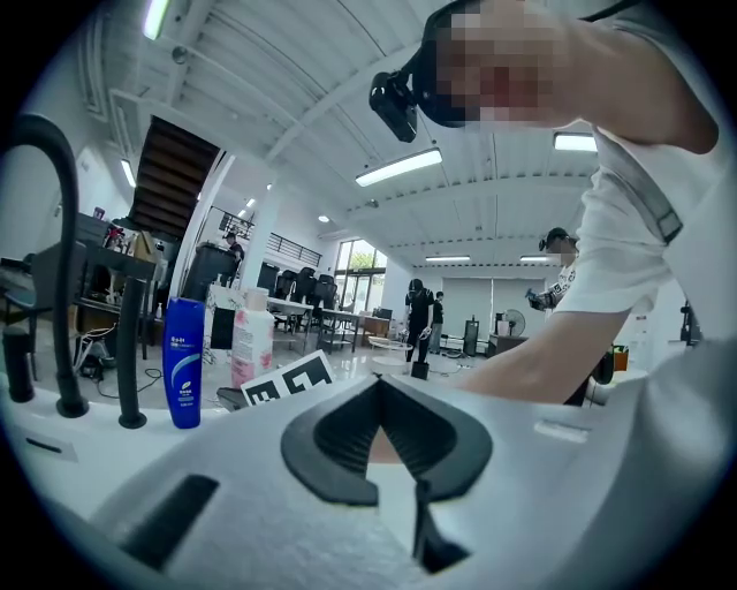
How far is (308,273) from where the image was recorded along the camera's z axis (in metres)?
3.030

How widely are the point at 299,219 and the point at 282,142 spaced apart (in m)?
3.968

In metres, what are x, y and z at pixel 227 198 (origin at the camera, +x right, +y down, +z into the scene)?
(-5.860, -3.851, 5.384)

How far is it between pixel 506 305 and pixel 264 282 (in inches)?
230.30

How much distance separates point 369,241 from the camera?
4.049m

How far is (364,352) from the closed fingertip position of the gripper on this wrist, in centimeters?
376.6

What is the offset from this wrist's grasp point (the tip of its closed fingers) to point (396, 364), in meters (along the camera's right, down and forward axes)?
(0.324, 0.877, 2.030)

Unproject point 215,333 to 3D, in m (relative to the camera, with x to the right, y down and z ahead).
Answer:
(-1.553, 0.408, 1.379)

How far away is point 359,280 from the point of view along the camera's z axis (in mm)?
5136

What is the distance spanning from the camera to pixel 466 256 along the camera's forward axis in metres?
3.975

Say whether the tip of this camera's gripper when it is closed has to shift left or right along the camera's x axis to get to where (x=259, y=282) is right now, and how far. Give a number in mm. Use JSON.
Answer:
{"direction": "left", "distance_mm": 1709}

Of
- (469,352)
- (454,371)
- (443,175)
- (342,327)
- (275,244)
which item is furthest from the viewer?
(275,244)

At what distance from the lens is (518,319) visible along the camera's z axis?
3.816 meters

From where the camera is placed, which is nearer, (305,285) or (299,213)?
(305,285)

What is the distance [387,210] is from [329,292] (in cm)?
188.3

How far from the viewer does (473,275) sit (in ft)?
15.144

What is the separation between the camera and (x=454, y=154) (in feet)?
5.732

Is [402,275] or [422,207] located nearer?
[422,207]

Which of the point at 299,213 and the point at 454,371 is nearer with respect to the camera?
the point at 454,371

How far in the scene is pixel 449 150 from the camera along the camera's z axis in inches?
66.75

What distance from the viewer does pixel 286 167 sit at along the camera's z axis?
2.238 m

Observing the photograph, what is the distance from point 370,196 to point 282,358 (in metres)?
3.019

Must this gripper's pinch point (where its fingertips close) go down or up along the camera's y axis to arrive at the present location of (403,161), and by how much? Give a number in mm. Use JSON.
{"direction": "up", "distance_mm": 1581}

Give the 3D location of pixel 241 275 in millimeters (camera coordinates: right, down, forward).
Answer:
(-1731, -226, 2002)

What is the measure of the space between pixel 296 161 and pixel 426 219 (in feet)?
8.599

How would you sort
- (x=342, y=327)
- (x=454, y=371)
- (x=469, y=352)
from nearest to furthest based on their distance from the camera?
(x=454, y=371) → (x=342, y=327) → (x=469, y=352)

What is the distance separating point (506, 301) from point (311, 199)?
549.2 cm
